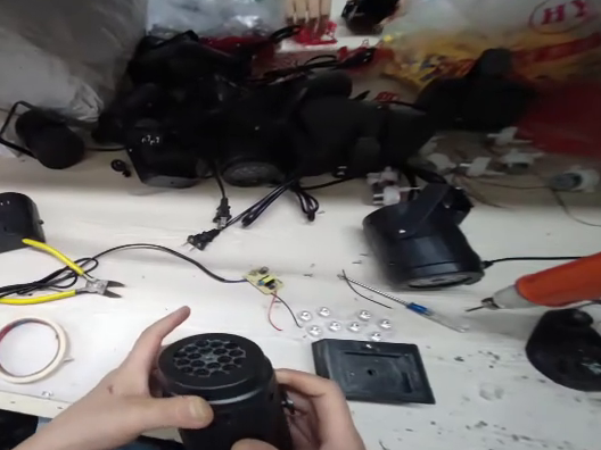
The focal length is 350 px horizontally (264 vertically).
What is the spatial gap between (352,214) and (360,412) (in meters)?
0.297

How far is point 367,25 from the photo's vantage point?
2.965ft

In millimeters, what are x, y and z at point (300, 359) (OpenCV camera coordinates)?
(3, 180, 388)

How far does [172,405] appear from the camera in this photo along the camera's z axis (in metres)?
0.184

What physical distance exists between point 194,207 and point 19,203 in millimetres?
243

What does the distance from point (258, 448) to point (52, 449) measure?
0.127 meters

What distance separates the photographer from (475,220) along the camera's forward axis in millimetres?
568

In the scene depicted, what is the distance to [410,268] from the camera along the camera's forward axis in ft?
1.454

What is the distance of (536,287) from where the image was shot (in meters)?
0.376

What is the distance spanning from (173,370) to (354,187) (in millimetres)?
415

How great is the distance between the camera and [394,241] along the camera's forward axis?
46.0 cm

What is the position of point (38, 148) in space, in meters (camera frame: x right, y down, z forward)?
(-0.355, -0.161, 0.433)

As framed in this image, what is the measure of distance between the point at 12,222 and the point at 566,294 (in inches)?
20.40

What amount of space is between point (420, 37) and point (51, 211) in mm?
715

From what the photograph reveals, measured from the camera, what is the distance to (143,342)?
0.826 feet

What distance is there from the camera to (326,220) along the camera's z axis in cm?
52.2

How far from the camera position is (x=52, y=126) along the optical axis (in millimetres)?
457

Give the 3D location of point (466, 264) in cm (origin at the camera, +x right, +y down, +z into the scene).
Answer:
(13.8, 5.2, 43.9)
